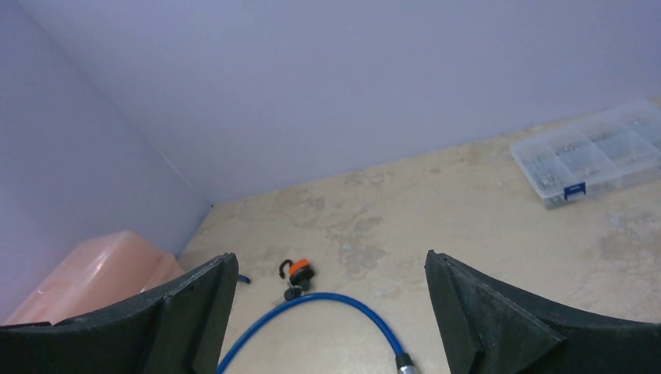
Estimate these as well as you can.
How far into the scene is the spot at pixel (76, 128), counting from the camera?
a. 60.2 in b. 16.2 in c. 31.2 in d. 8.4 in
c.
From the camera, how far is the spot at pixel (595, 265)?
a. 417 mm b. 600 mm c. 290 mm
a.
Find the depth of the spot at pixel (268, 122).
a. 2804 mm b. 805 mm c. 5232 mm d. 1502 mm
b.
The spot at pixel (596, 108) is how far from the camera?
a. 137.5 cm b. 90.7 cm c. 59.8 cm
c.
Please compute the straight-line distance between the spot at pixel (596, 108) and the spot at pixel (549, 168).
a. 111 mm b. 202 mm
b.
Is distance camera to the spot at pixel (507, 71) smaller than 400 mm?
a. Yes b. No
b.
